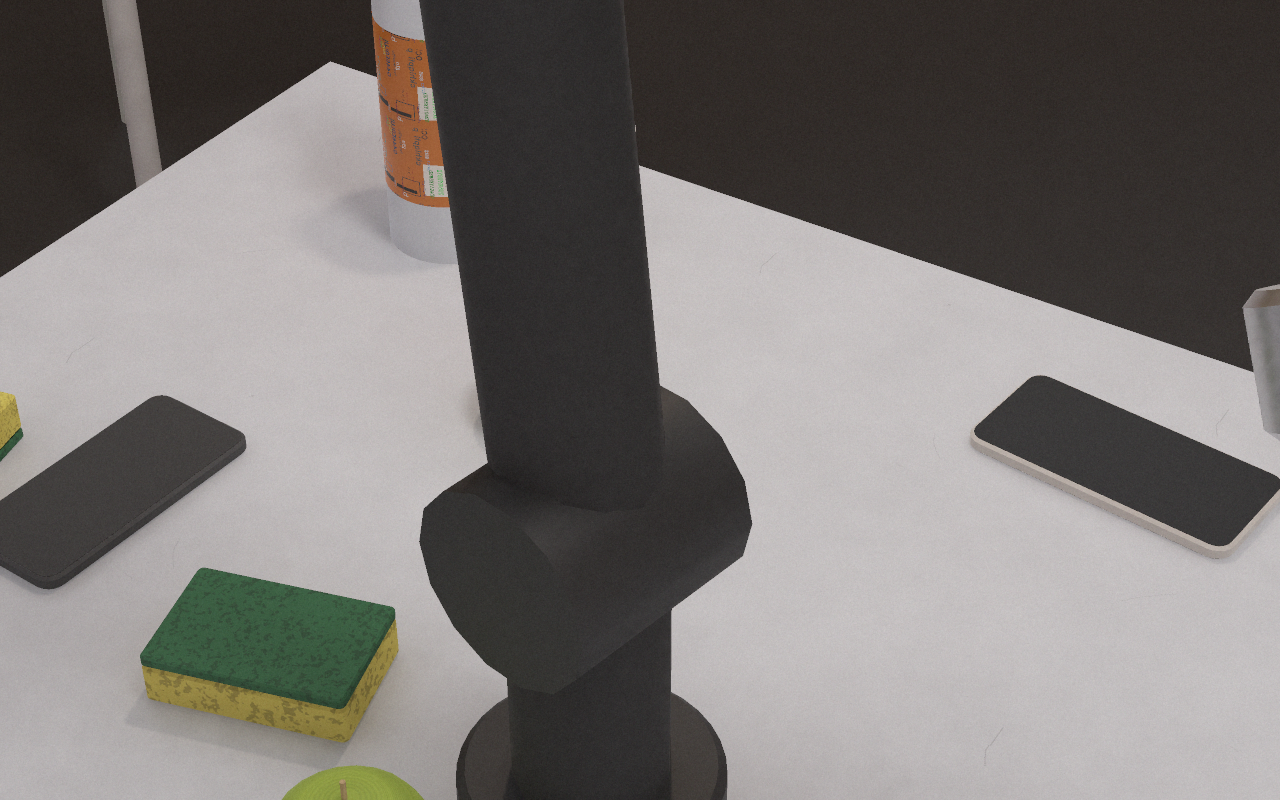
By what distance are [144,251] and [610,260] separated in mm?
628

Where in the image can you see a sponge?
[271, 654]

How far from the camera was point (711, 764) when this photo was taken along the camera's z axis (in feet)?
3.202

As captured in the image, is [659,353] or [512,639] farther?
[659,353]

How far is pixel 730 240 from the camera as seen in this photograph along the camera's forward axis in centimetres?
136.4

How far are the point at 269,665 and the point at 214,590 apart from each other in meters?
0.061

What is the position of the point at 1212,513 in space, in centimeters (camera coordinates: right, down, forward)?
(29.2, 5.8, 114.9)

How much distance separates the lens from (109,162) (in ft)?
8.571

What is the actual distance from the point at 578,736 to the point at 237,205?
1.928 feet

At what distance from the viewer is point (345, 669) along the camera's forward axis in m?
1.032

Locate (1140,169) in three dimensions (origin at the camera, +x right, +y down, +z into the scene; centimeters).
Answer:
(57.6, -26.5, 259.5)

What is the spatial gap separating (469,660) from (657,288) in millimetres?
324

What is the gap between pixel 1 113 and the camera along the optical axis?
2.702 m

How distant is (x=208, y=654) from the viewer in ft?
3.411

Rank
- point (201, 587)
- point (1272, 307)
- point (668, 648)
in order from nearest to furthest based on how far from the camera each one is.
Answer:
point (1272, 307), point (668, 648), point (201, 587)

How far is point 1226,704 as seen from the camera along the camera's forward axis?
3.453 ft

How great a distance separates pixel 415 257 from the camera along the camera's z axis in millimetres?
1348

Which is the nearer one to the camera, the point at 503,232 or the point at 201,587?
the point at 503,232
